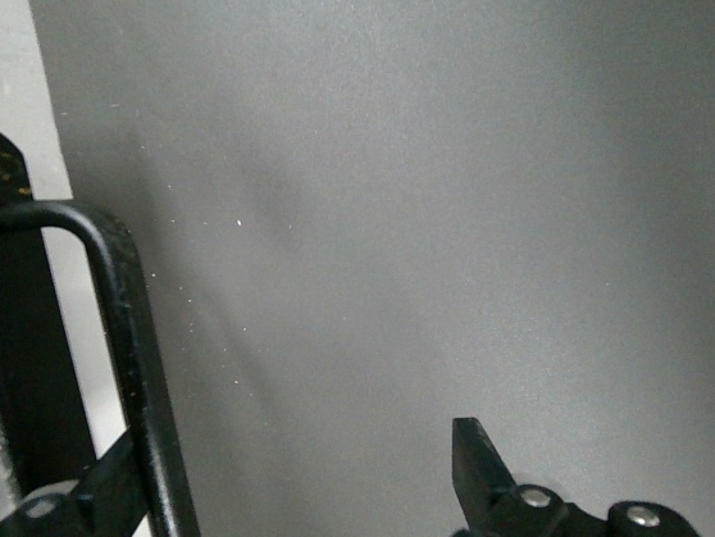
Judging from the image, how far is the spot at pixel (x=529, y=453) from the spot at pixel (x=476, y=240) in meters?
0.14
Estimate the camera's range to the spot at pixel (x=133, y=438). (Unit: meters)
0.13
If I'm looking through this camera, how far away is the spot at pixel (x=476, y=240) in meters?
0.29
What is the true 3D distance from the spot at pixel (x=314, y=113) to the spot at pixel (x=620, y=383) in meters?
0.24
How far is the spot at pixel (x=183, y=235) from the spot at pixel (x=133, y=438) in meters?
0.17
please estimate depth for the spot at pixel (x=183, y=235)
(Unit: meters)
0.28
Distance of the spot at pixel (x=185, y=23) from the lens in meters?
0.27
